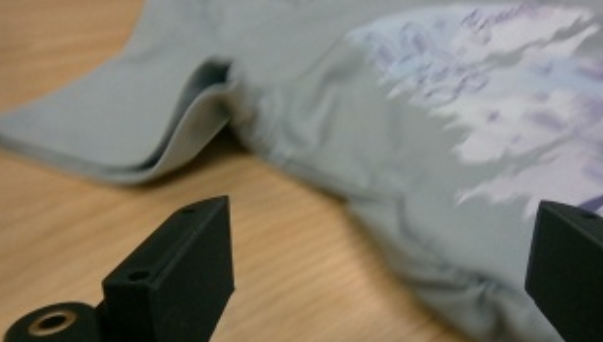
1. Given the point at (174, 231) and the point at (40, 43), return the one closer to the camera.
the point at (174, 231)
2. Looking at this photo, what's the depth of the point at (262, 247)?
15.4cm
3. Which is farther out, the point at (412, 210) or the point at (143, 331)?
the point at (412, 210)
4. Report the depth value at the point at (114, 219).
16.3cm
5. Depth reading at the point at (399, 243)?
14.2cm
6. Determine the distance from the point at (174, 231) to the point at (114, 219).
9.4cm
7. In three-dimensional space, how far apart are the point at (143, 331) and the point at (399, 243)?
9.6cm
